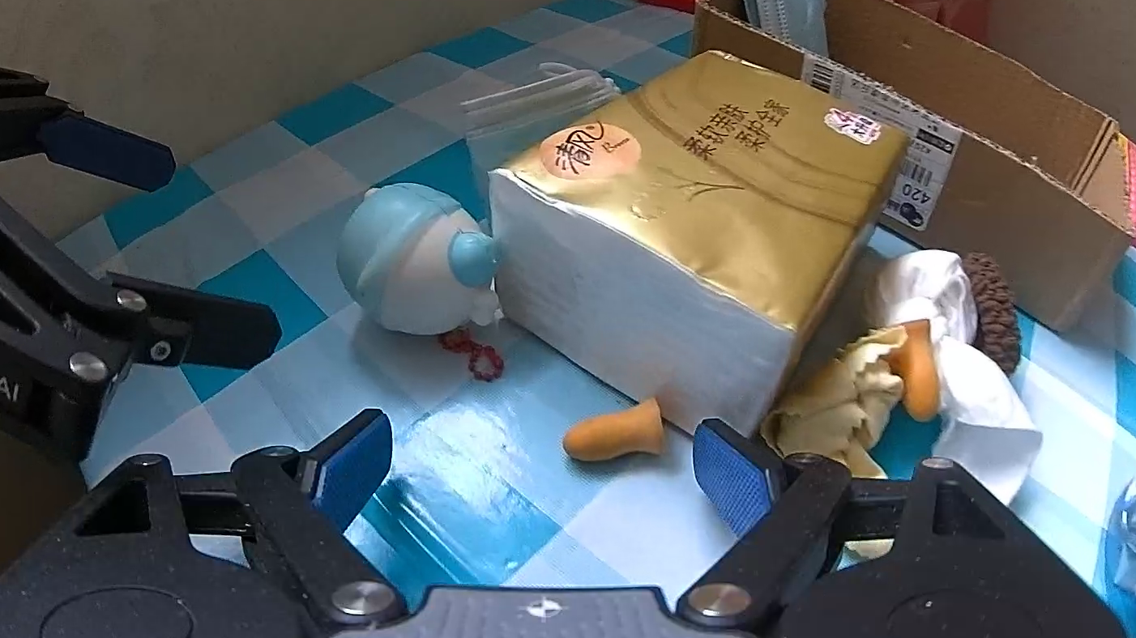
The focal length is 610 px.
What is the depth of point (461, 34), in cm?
39.8
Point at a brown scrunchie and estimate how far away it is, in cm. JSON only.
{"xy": [989, 308], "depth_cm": 16.7}
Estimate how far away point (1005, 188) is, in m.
0.191
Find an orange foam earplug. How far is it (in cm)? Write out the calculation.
Pixel: (612, 435)
Endpoints: (566, 454), (665, 423)
Size in the image = sqrt((665 - 566)**2 + (454 - 423)**2) = 104 px
True size ~ 2.9 cm
Distance = focal length * true size / size in the image = 610 * 2.9 / 104 = 17.0 cm
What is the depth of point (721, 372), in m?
0.149
